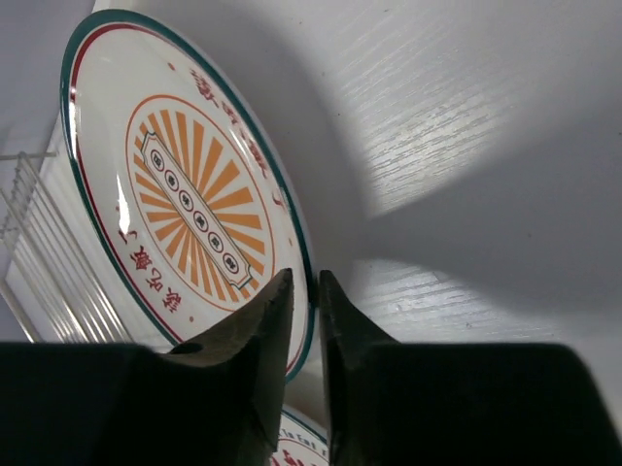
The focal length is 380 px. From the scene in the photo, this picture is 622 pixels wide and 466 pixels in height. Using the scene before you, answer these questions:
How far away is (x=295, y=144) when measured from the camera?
14.9 cm

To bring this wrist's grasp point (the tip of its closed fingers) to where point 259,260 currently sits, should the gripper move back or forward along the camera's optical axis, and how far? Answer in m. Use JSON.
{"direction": "forward", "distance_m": 0.034}

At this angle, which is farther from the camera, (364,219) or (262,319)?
(364,219)

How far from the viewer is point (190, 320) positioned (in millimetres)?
247

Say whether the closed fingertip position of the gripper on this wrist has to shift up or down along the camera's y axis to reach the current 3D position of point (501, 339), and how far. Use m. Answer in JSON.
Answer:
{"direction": "down", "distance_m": 0.018}

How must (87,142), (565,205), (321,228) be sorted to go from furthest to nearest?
1. (87,142)
2. (321,228)
3. (565,205)

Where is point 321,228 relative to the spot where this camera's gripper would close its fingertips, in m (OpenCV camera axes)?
(0.006, -0.019, 0.010)

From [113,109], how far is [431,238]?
0.588 feet

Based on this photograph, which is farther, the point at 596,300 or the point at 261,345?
the point at 596,300

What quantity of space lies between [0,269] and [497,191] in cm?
86.6

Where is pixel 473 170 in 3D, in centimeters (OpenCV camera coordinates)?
(4.5, -1.8, 11.1)

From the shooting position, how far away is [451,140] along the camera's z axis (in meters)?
0.112

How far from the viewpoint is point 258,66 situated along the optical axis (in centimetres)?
14.5

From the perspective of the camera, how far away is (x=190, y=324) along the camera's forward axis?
248 mm

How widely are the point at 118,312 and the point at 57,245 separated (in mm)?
113

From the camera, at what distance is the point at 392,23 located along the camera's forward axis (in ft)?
0.356

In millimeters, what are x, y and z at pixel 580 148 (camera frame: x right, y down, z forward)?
(65, -20, 93)

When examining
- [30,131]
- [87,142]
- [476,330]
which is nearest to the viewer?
[476,330]

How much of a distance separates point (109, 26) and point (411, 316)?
6.95 inches

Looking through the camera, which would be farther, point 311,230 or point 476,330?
point 311,230

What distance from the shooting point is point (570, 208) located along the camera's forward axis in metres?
0.100

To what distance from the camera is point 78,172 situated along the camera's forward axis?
0.249m

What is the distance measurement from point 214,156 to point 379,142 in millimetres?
82

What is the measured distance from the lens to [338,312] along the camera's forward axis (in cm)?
9.9

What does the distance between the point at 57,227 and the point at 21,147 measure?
0.112 m

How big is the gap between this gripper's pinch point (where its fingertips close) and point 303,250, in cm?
1.1

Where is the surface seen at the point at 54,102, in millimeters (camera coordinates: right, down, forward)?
(-184, -90, 263)
